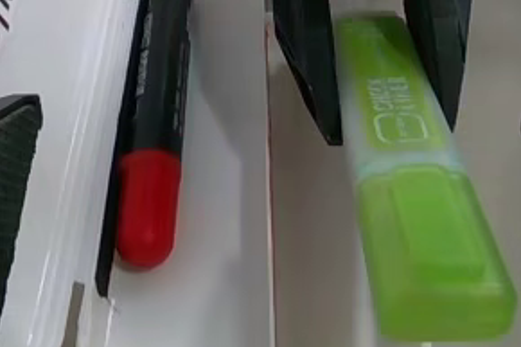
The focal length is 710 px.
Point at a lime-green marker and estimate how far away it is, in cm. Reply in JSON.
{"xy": [439, 277], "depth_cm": 13.3}
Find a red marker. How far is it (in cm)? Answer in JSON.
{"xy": [151, 166], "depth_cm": 21.5}
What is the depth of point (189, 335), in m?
0.183
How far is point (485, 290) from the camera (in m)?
0.130
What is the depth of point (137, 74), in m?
0.251
